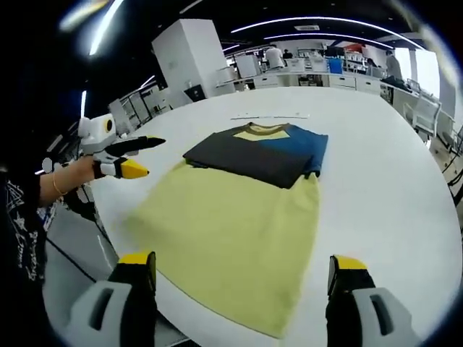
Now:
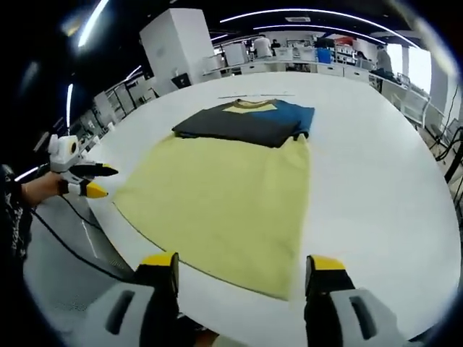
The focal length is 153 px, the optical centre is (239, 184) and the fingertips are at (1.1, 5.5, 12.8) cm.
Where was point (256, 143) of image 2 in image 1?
[266, 181]
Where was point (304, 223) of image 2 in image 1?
[306, 272]
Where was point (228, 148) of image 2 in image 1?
[237, 185]
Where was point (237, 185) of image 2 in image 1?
[245, 230]
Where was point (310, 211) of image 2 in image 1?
[313, 261]
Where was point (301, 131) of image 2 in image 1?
[313, 170]
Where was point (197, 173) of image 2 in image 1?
[206, 212]
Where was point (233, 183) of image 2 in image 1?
[241, 228]
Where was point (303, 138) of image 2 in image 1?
[314, 177]
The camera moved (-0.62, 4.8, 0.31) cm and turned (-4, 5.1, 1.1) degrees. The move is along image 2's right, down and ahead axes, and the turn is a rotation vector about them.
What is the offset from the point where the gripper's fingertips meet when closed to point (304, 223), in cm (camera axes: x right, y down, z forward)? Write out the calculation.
In image 1: (306, 272)
Lens distortion: too large to triangulate
Depth by eye ≈ 14.9 cm
Right of the camera ≈ 6.9 cm
Down from the camera ≈ 4.1 cm
From the fingertips = (right, down, depth) − fingertips = (6.9, 4.1, 14.9) − (1.1, 5.5, 12.8) = (5.8, -1.4, 2.1) cm
Between the fingers? no
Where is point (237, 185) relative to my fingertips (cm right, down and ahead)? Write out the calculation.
In image 1: (245, 230)
Lens distortion: small
Without the rotation = (245, 230) rotated by (4, -5.1, -1.1) degrees = (232, 219)
Parallax in y = 219 − 185 = 34 px
Pixels from centre = 219 − 184 = 35 px
Depth = (focal length × move down − pixels from centre × move ahead) ÷ parallax = (153 × 4.8 − 35 × 0.31) ÷ 34 = (734.4 − 10.85) ÷ 34 = 723.55 ÷ 34 = 21.3 cm
Right of the camera = (x − centre x) × depth ÷ focal length = (237 − 239) × 21.3 ÷ 153 = -0.3 cm
Down from the camera = (y − centre y) × depth ÷ focal length = (185 − 184) × 21.3 ÷ 153 = 0.1 cm
From the fingertips = (right, down, depth) − fingertips = (-0.3, 0.1, 21.3) − (1.1, 5.5, 12.8) = (-1.4, -5.4, 8.5) cm
Between the fingers? no
